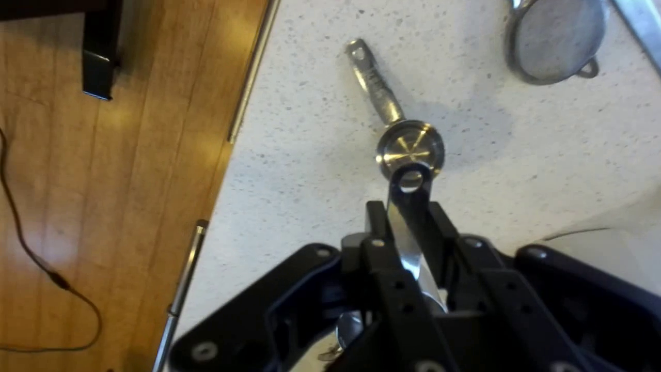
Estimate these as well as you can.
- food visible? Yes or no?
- no
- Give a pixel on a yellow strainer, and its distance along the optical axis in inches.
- I don't see any yellow strainer in this image.
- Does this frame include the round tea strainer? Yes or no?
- yes
